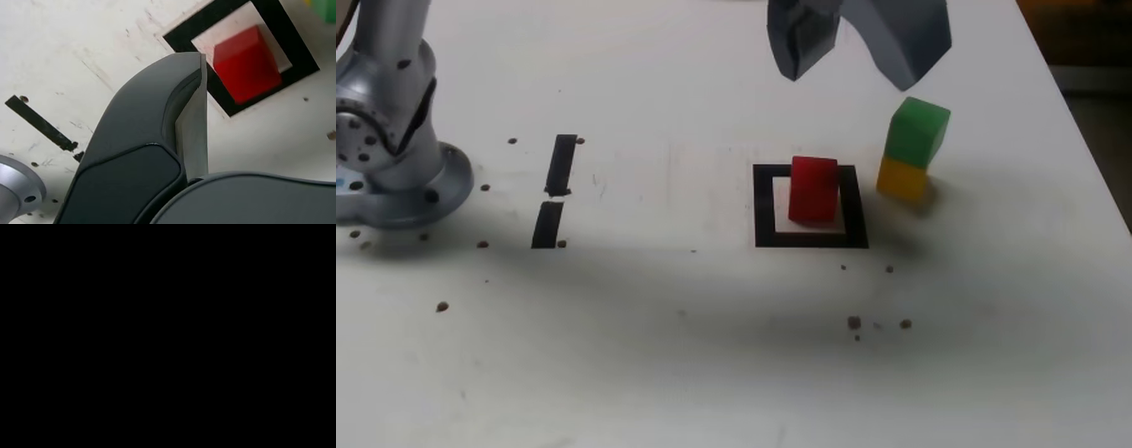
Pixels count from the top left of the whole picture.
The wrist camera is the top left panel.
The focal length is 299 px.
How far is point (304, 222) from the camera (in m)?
0.053
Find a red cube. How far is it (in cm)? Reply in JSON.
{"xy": [248, 63], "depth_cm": 21.5}
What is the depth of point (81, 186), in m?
0.068
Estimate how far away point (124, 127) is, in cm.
8.2
